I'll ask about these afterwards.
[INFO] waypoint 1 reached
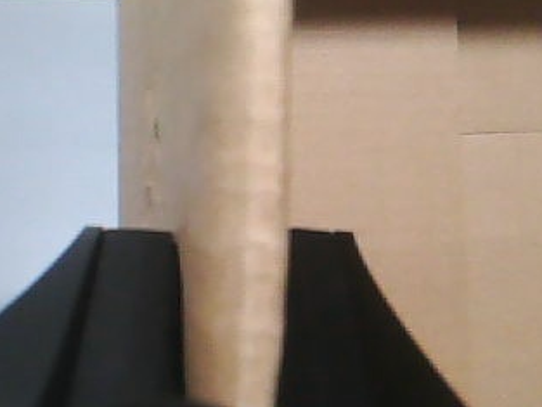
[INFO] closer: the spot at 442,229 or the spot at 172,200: the spot at 172,200
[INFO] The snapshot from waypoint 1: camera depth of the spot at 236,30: 9.1 centimetres
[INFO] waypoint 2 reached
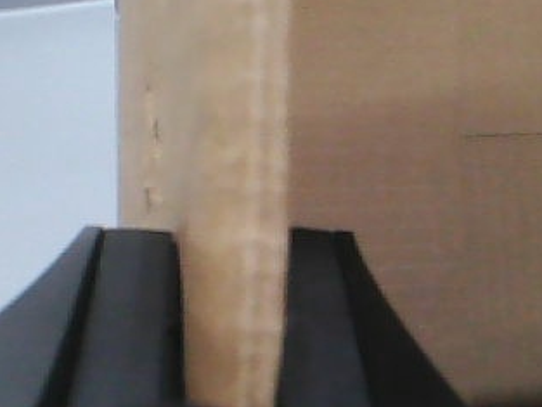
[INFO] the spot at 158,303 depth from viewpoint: 9.1 centimetres
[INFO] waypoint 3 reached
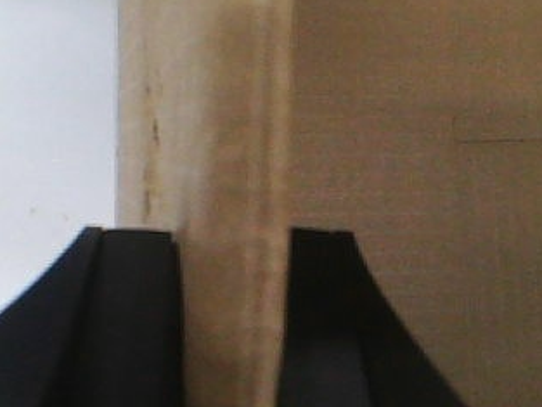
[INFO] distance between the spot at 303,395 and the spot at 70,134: 57.8 centimetres
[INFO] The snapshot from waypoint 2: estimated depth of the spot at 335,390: 8.3 centimetres
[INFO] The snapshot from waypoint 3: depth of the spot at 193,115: 9.6 centimetres
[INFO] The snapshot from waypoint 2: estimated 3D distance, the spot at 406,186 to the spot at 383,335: 26.0 centimetres
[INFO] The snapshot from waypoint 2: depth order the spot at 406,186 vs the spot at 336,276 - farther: the spot at 406,186
